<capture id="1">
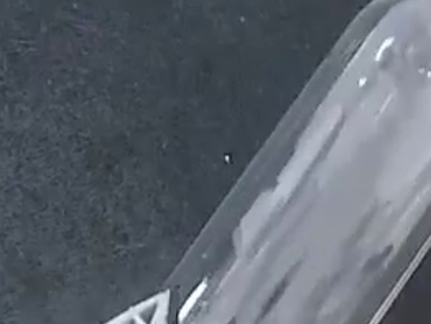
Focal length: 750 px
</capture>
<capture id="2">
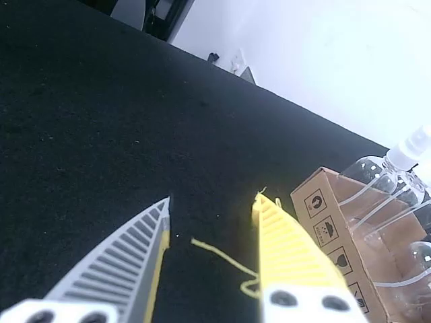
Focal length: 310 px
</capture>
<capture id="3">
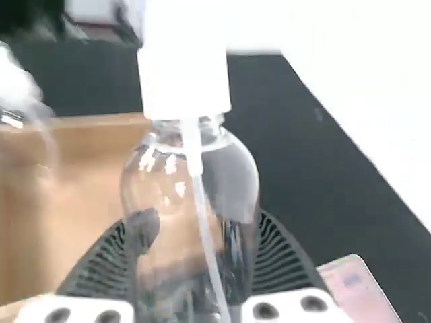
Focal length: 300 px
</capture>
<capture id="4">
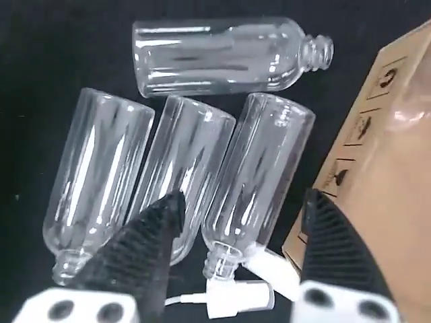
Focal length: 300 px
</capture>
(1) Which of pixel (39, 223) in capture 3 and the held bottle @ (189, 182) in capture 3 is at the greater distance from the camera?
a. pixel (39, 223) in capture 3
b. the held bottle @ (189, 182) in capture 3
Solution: a
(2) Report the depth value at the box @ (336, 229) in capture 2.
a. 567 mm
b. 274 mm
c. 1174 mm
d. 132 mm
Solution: b
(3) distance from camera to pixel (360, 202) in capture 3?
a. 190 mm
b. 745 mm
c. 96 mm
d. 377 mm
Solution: d
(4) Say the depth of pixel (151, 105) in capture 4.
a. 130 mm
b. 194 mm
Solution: b
